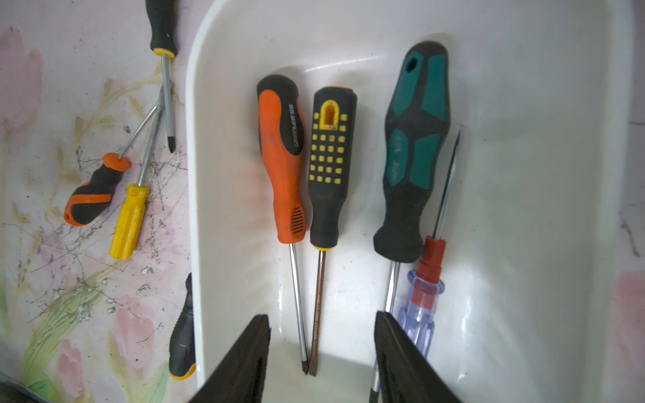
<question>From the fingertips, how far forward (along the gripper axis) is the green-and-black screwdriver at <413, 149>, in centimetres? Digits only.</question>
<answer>5.4</answer>
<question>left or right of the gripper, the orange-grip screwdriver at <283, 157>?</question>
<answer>left</answer>
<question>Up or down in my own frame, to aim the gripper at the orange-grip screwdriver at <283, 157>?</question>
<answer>up</answer>
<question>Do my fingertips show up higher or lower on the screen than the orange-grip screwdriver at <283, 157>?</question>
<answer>lower</answer>
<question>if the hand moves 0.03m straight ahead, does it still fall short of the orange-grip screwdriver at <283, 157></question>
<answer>yes</answer>
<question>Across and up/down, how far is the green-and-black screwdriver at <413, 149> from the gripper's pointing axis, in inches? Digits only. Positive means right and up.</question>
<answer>(1.9, 2.2)</answer>
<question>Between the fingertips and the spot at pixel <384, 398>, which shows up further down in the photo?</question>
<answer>the spot at pixel <384, 398></answer>
